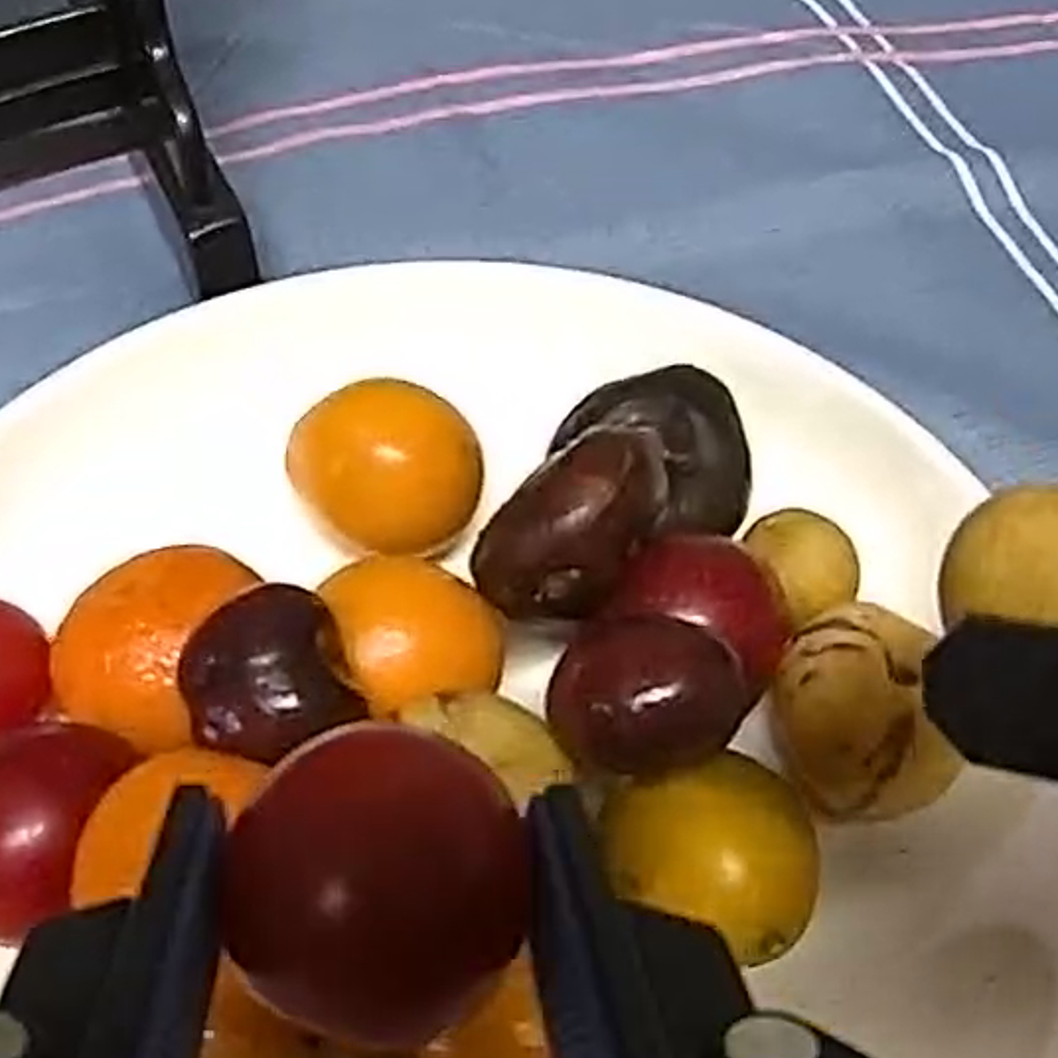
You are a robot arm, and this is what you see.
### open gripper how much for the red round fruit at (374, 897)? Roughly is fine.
around 28 mm

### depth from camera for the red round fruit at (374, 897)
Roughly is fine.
around 105 mm

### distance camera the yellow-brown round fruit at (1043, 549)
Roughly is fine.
around 118 mm

